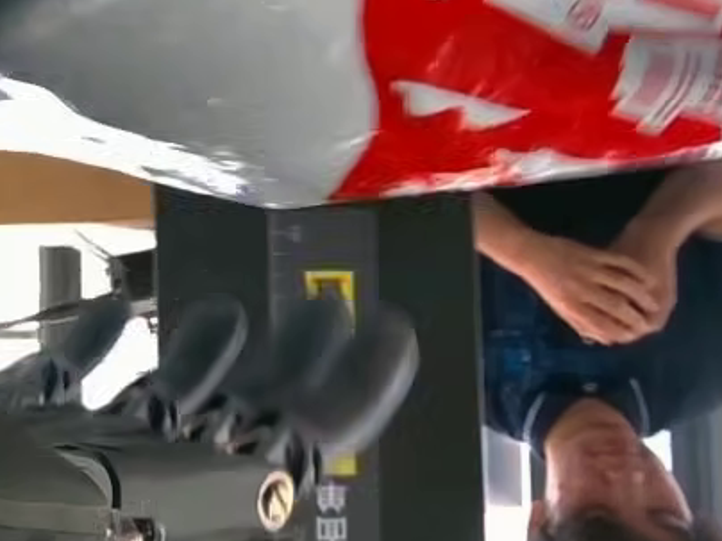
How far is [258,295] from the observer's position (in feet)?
1.109

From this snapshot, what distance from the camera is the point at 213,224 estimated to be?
13.31 inches

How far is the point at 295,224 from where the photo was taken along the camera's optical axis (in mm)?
341

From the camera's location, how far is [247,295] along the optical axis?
1.108 ft

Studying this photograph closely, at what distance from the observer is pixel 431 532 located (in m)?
0.338

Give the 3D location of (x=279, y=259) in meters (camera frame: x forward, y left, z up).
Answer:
(0.340, 0.037, 0.005)

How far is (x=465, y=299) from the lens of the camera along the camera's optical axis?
0.347 meters

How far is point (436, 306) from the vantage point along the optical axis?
1.133ft

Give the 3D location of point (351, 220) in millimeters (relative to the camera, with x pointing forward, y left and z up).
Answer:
(343, 6, 22)

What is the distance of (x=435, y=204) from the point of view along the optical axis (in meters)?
0.347

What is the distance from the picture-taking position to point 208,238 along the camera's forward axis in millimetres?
338
